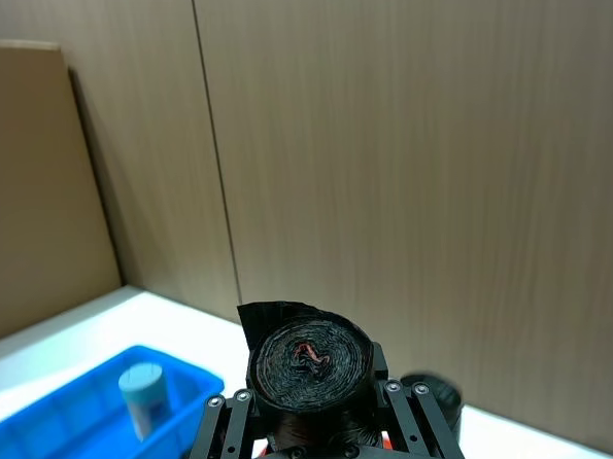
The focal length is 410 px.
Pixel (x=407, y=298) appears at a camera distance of 50.3 centimetres.
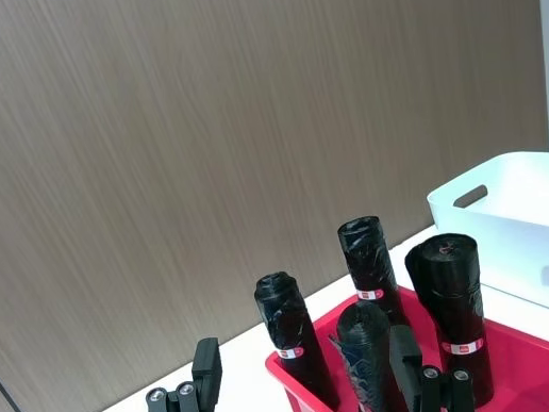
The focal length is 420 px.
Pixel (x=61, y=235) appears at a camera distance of 49.4 centimetres.
